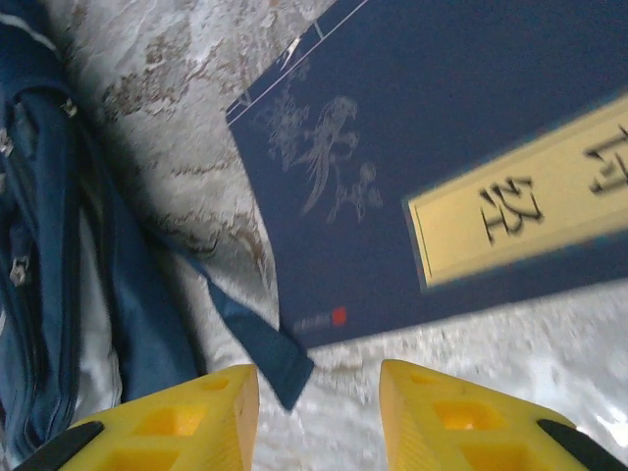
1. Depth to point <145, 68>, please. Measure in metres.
Point <145, 68> sits about 0.253 metres away.
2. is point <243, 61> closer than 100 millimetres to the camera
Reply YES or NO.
NO.
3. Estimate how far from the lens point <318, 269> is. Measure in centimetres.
17.2 centimetres from the camera.
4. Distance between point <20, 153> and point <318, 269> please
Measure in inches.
Somewhere around 8.0 inches.
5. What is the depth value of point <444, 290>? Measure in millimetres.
Roughly 133 millimetres from the viewpoint.
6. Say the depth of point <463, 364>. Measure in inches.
That's 6.0 inches.
